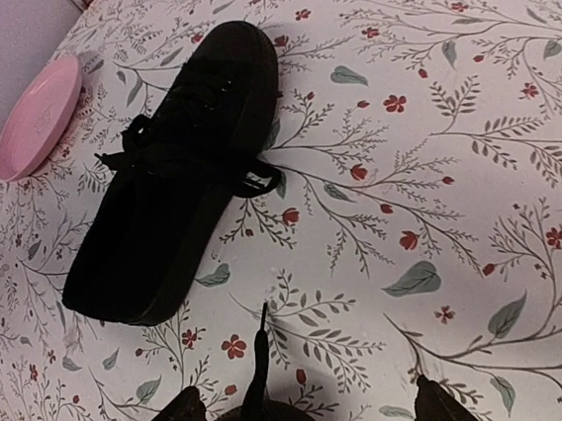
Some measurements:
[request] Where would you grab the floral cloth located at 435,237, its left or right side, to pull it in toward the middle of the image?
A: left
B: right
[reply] A: left
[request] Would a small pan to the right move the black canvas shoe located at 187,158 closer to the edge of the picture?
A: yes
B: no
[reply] A: yes
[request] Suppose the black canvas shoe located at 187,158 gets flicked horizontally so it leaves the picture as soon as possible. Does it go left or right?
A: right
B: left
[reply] B: left
